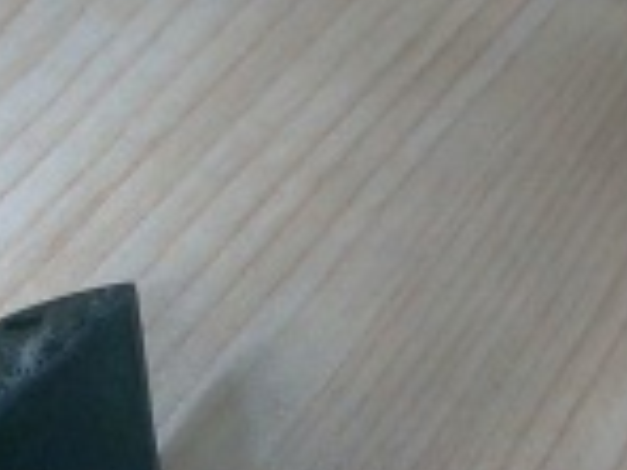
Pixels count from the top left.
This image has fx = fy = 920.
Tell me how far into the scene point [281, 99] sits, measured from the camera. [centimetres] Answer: Point [281, 99] is at a depth of 12.2cm.
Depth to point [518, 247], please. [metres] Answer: The range from the camera to point [518, 247] is 0.106m.
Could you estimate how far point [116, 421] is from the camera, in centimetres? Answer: The distance between the lens and point [116, 421] is 8.3cm.
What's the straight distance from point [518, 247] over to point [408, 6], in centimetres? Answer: The Euclidean distance from point [518, 247] to point [408, 6] measures 4.0cm.
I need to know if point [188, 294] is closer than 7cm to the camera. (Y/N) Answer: N
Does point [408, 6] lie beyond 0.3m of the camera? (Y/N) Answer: N
